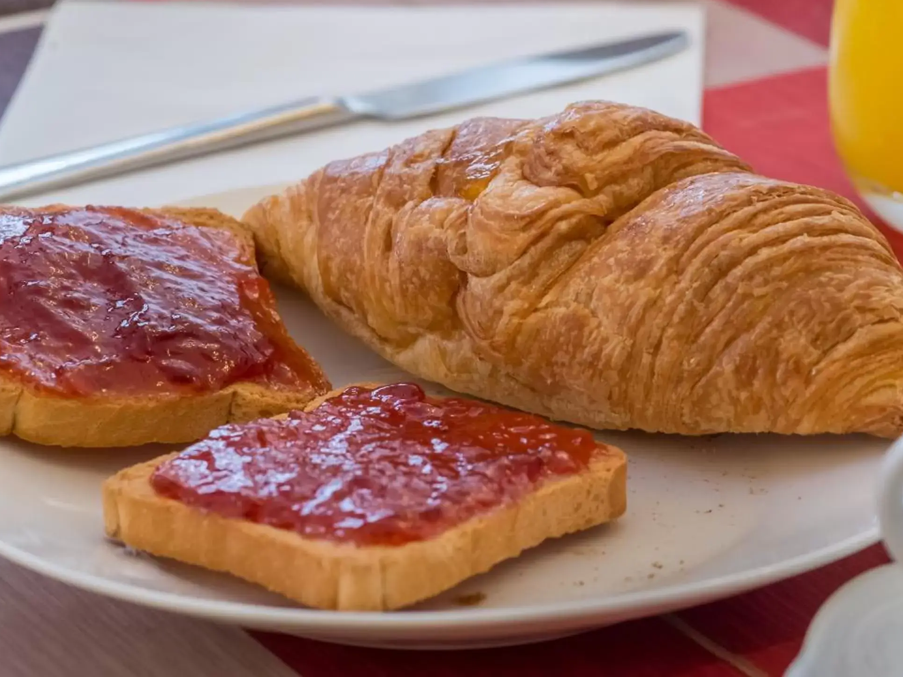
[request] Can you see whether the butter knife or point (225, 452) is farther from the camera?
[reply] the butter knife
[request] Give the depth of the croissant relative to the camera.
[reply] 52.4 centimetres
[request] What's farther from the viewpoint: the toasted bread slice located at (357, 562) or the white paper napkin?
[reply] the white paper napkin
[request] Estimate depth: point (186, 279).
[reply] 54.3 centimetres
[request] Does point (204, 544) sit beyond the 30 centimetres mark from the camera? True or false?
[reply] true
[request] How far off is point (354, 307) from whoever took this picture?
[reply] 55.6 centimetres
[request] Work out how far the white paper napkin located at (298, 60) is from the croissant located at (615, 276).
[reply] 24.8 centimetres
